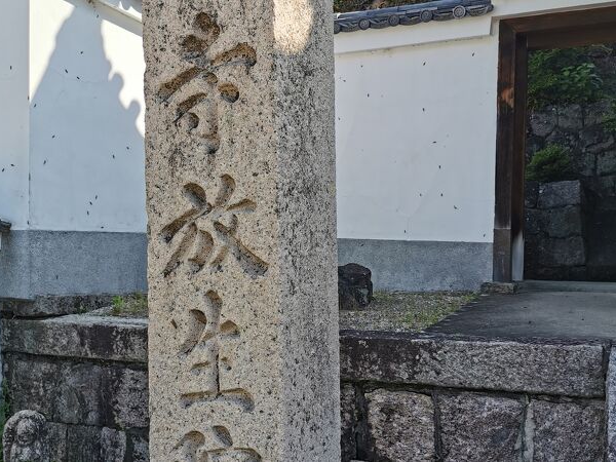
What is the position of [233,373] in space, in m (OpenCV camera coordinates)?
(-0.23, 0.43, 2.03)

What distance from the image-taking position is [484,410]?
262 centimetres

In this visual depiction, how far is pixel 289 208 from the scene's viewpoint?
6.58 ft

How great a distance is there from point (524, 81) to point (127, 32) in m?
3.08

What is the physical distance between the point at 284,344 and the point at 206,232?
0.42 m

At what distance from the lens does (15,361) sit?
12.4 ft

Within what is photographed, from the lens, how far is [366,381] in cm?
279

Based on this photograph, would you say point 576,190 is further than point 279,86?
Yes

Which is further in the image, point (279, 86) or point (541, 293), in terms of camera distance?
point (541, 293)

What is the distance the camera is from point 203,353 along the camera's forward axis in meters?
2.07

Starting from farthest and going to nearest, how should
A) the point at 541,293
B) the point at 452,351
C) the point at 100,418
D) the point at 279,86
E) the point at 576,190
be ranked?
the point at 576,190 → the point at 541,293 → the point at 100,418 → the point at 452,351 → the point at 279,86

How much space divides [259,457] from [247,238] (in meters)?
0.66

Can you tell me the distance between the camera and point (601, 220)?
993 cm

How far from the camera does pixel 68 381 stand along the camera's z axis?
3439 mm

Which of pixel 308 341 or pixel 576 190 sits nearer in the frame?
pixel 308 341

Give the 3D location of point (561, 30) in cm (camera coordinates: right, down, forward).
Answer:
(196, -156, 519)

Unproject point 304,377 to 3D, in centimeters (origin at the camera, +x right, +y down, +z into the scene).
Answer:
(-1, 45, 208)

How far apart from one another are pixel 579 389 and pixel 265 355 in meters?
1.25

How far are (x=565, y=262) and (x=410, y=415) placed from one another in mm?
7479

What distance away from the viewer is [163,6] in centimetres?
215

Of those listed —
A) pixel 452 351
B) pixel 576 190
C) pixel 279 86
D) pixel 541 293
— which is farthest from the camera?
pixel 576 190

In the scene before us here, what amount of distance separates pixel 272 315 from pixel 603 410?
1355 millimetres

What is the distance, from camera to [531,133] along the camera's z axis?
35.8 ft
